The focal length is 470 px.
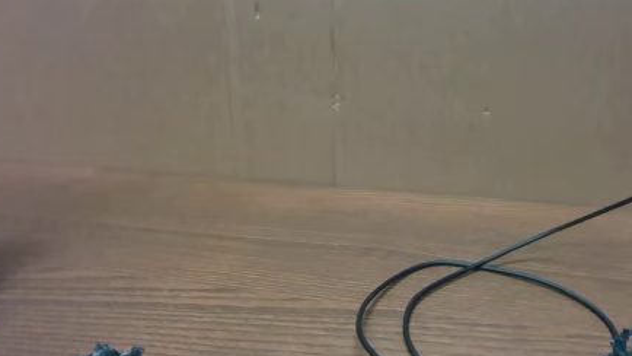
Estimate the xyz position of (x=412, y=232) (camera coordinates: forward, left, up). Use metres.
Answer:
(0.530, -0.111, -0.062)

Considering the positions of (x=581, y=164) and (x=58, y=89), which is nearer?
(x=581, y=164)

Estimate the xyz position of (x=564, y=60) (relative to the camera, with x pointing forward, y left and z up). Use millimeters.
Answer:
(521, -286, 136)

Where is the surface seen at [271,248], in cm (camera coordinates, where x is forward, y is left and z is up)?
(51.4, 4.6, -7.6)

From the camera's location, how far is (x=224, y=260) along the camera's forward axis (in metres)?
0.498

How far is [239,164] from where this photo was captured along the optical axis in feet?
2.296

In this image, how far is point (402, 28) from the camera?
0.569 m

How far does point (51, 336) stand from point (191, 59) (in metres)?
0.393

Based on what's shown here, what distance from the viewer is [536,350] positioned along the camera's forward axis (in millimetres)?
342

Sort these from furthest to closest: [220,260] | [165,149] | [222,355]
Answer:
[165,149]
[220,260]
[222,355]

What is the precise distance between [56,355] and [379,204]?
371 mm

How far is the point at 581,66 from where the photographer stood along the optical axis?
0.516 meters

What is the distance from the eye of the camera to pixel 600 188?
556mm

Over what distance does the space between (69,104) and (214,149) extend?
0.772 feet

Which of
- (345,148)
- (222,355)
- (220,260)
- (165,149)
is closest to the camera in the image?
(222,355)

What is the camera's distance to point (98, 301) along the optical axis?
17.60 inches

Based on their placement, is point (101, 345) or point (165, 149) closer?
point (101, 345)

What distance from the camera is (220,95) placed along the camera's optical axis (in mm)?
674

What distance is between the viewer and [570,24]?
0.506m

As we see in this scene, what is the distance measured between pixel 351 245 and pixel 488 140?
0.226 m

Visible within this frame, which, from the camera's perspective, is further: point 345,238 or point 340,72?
point 340,72

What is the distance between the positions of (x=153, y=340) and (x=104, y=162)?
17.85 inches

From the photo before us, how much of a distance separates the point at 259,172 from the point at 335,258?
247mm
